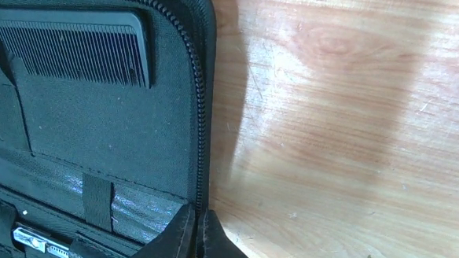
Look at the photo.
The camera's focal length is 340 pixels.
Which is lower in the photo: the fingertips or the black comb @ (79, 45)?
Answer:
the fingertips
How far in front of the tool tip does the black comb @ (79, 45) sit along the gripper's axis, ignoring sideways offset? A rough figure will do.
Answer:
0.04 metres
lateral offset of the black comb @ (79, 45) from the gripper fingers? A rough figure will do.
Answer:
left 0.05 metres
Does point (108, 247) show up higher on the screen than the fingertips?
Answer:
no
